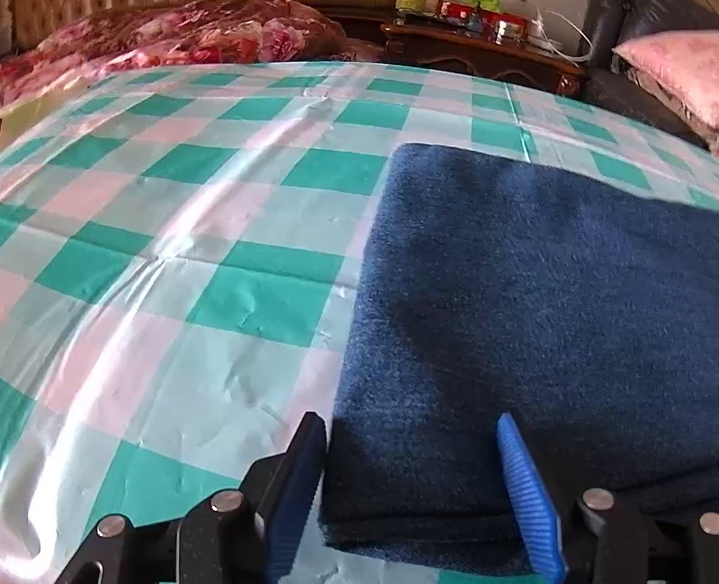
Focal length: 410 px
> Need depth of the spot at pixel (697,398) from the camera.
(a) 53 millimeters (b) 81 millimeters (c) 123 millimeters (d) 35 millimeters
c
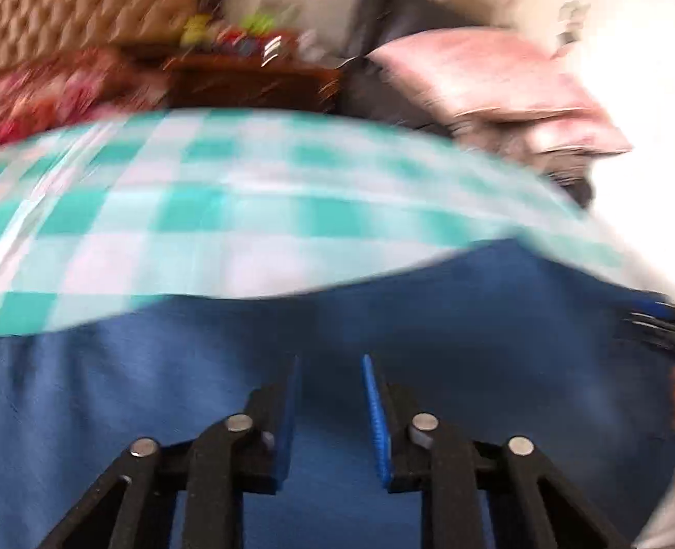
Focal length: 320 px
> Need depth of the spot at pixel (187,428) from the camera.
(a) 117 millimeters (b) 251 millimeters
a
